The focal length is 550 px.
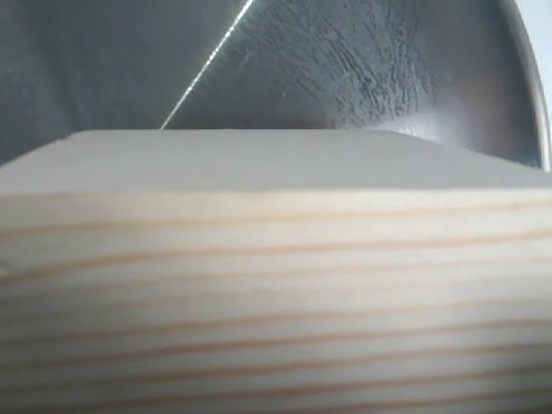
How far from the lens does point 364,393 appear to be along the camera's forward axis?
6.3cm

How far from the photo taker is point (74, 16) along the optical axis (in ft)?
0.510

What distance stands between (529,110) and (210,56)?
92 millimetres

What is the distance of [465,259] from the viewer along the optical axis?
63 millimetres

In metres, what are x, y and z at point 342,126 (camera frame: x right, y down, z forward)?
(0.020, -0.024, 0.164)

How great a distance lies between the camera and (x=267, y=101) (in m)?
0.162

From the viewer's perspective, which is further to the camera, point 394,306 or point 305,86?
point 305,86

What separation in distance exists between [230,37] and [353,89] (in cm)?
3.9

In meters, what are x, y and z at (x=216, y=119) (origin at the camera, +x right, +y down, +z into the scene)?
(-0.018, -0.026, 0.163)

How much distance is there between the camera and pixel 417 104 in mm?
163

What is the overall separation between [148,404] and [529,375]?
0.044 meters

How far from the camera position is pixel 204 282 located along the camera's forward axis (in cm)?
5.8

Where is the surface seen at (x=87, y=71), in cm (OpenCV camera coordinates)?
(-5.6, -4.0, 15.9)

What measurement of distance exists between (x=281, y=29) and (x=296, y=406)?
0.399ft

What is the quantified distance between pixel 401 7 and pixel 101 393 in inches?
5.36

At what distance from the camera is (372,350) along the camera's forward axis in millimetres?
62

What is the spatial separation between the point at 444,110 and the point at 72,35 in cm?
11.1

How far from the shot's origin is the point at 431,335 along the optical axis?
0.209 ft

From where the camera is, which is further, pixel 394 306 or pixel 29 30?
pixel 29 30

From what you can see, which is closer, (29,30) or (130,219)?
(130,219)

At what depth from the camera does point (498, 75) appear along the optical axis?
159 mm
